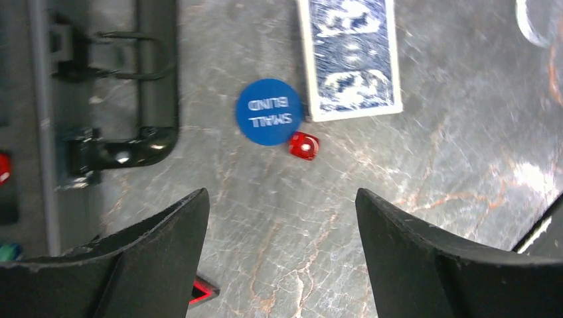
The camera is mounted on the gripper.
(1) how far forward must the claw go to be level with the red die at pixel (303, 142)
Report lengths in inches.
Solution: The forward distance from the fingertips along the gripper's pointing direction to the red die at pixel (303, 142) is 2.4in.
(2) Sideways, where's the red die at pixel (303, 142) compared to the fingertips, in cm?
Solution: Relative to the jaws, the side-to-side position of the red die at pixel (303, 142) is 1.5cm to the right.
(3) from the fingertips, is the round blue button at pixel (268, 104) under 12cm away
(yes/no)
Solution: yes
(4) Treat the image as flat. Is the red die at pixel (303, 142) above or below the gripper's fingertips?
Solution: The red die at pixel (303, 142) appears above the gripper's fingertips in the image.
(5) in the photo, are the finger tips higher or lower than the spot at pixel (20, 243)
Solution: In the photo, the finger tips appear higher than the spot at pixel (20, 243).
